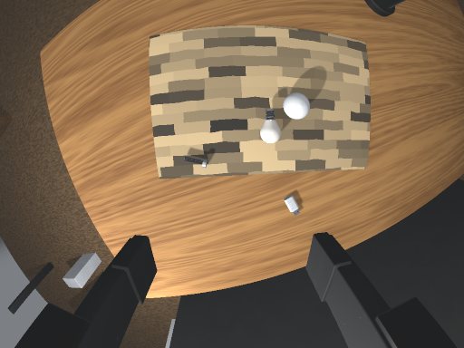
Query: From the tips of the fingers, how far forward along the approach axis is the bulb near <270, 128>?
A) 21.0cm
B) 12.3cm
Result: A) 21.0cm
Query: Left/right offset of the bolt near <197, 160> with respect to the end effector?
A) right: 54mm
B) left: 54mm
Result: B) left: 54mm
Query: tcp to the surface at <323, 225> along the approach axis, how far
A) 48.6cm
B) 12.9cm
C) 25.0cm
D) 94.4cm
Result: C) 25.0cm
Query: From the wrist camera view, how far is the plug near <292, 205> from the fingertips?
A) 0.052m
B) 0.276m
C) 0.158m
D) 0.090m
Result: B) 0.276m
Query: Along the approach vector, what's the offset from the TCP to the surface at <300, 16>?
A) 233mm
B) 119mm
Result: A) 233mm
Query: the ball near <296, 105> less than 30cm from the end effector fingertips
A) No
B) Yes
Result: B) Yes
